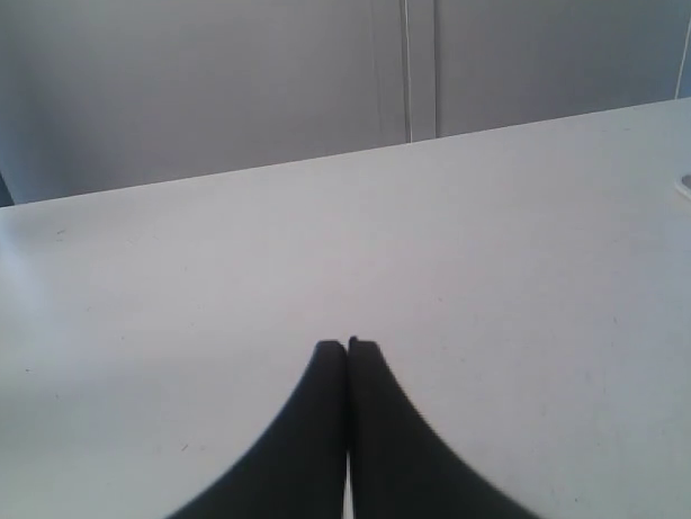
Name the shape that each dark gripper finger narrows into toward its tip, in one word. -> Wedge
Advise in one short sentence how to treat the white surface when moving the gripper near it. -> Approach the white surface slowly and avoid scraping it with the fingertips.
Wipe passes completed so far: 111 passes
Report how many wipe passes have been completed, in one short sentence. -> 111 wipe passes have been completed so far.
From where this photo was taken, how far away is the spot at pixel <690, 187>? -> From the lens, the spot at pixel <690, 187> is about 0.53 meters away.
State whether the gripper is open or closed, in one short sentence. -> The gripper is closed.
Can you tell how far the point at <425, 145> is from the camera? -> The camera depth at the point at <425, 145> is 0.73 meters.
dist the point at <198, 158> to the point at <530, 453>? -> Measured point to point, the point at <198, 158> and the point at <530, 453> are 0.86 meters apart.
